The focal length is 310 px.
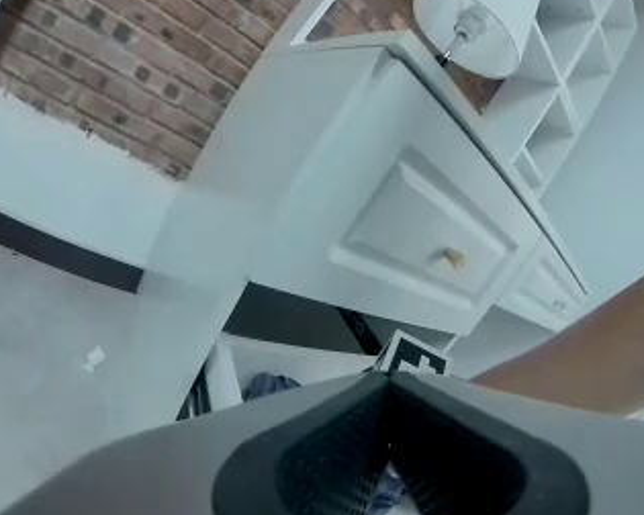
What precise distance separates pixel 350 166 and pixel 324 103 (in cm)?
6.5

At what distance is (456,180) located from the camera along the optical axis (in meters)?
0.28

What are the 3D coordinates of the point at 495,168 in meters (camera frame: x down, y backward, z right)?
(-0.098, -0.298, 0.190)

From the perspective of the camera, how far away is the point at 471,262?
0.37 m

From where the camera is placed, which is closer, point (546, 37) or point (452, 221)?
point (452, 221)

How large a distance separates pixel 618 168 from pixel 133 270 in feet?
6.10

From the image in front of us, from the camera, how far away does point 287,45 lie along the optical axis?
46.3cm

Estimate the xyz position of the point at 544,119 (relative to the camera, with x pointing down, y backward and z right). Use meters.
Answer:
(-0.530, -0.923, 0.844)

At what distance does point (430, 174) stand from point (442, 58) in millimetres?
316

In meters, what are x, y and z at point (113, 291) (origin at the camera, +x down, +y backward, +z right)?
(0.102, -0.832, -0.591)

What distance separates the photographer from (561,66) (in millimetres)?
694

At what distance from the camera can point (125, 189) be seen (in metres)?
0.76

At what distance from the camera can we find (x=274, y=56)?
503 mm

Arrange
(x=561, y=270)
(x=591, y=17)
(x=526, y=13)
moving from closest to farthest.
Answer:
(x=526, y=13)
(x=561, y=270)
(x=591, y=17)

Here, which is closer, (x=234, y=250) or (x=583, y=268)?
(x=234, y=250)

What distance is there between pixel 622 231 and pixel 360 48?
4.425 ft

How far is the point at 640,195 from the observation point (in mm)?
848

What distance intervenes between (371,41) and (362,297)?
0.25 meters

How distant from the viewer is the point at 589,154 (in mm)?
1055

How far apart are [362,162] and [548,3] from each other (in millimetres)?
1208

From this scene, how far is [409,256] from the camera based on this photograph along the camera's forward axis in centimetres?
31.8

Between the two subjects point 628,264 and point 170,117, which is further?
point 628,264

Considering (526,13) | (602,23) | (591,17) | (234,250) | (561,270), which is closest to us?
(234,250)
